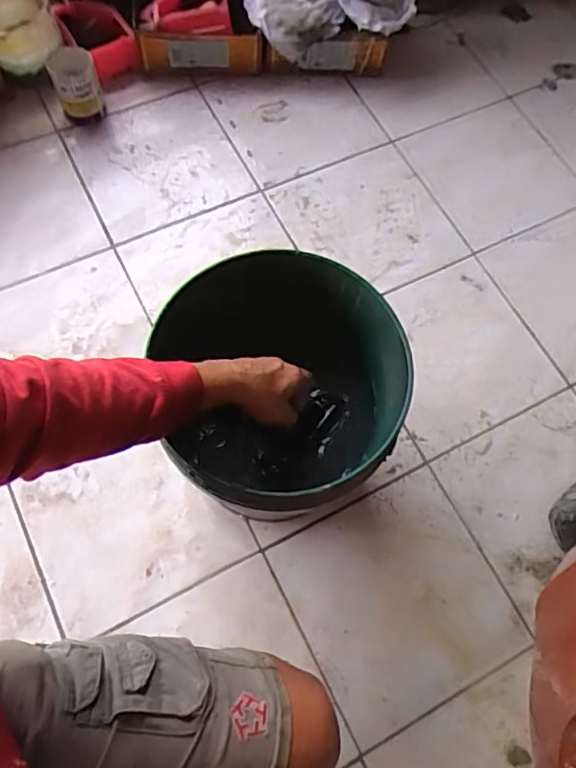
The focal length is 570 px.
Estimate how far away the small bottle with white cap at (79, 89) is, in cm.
110.3
